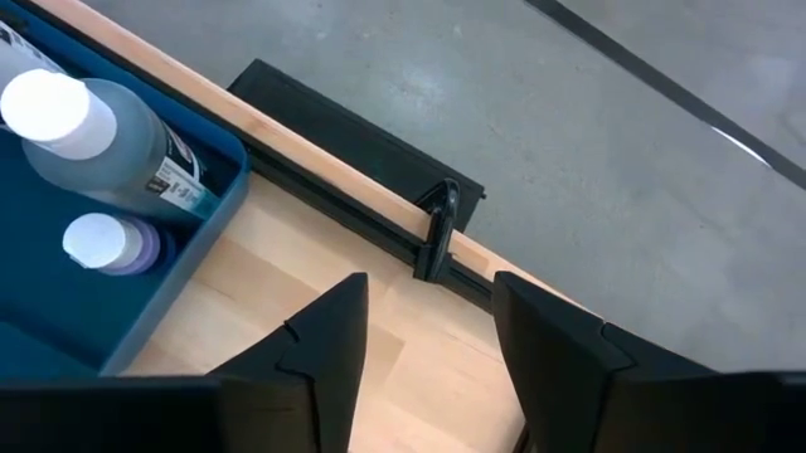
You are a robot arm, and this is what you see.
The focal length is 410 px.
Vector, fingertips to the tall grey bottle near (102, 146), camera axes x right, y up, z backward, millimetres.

(-125, 48, -47)

